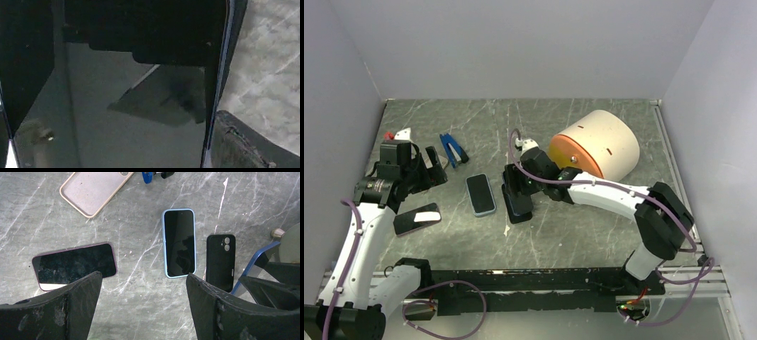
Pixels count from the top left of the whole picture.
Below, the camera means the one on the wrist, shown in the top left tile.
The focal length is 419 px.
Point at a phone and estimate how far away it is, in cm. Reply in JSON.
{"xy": [102, 49], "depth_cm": 12.5}
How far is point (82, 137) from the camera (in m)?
0.147
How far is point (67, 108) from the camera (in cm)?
14.0
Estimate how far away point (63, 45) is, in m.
0.125
